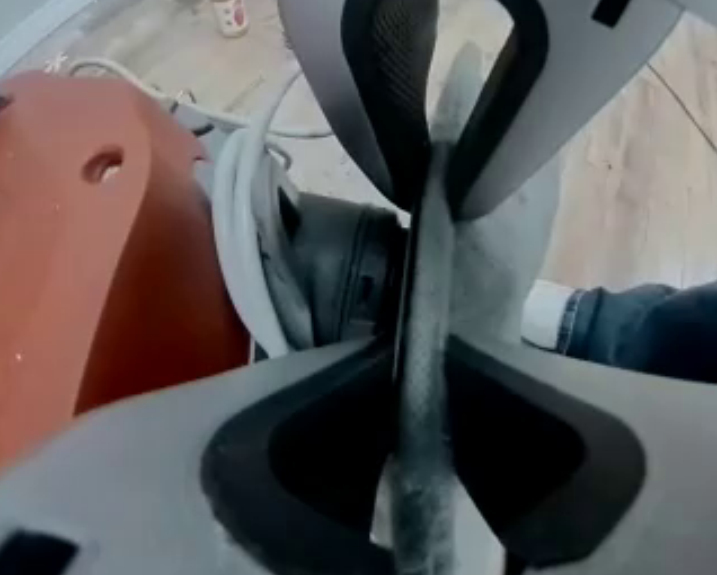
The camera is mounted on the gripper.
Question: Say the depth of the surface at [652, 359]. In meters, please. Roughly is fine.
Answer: 0.34

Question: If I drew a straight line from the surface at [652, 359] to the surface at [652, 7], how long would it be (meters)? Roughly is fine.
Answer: 0.44

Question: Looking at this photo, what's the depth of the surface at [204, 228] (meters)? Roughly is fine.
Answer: 0.10

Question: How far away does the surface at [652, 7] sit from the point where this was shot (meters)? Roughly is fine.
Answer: 0.05

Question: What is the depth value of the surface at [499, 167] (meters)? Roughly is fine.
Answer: 0.10

